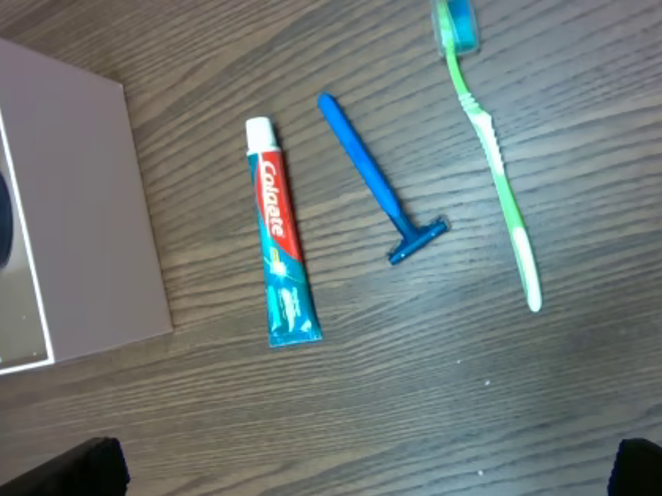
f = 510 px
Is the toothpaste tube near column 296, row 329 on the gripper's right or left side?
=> In the photo, the toothpaste tube is found to the left of the gripper.
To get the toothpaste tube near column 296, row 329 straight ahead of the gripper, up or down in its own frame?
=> To aim directly at the toothpaste tube near column 296, row 329, the end effector must shift, in its own frame, down.
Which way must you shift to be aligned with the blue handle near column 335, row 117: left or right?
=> The blue handle lies to the gripper's left.
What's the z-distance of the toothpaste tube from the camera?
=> The distance from the camera to the toothpaste tube comes out to 33.2 cm.
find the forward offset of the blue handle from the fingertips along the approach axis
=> Along the gripper's pointing direction, the blue handle lies ahead of the fingertips by 25.7 cm.
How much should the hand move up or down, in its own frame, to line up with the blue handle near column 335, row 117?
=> The TCP, moving up or down in the end effector's frame to center on the blue handle near column 335, row 117, needs to go 3.2 cm up.
